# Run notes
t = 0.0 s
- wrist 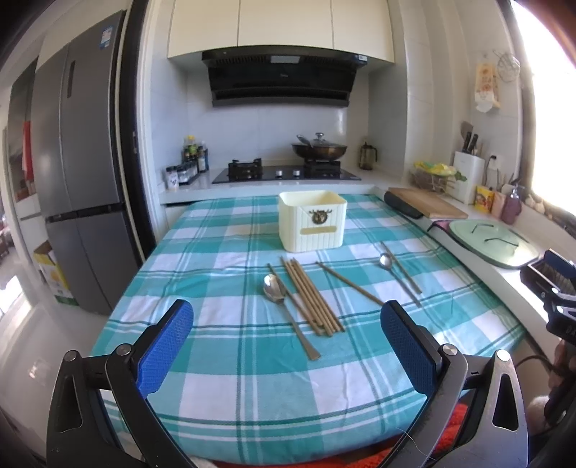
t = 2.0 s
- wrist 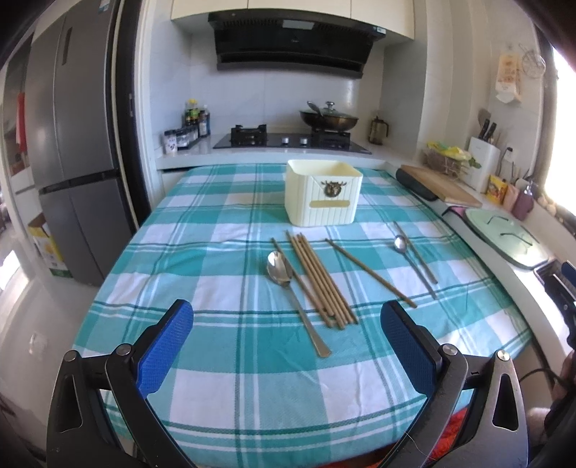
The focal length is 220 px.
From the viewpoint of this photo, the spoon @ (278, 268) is 0.368 m away.
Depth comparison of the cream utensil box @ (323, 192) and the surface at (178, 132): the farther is the surface at (178, 132).
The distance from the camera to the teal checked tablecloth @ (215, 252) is 0.418 m.
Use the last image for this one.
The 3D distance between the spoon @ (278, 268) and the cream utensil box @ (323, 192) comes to 0.199 m.
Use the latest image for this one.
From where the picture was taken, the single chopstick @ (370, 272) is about 0.387 m away.
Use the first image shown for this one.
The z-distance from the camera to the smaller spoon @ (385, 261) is 0.497 m.
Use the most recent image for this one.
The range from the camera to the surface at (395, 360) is 0.240 m.
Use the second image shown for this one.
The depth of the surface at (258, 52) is 0.908 m.
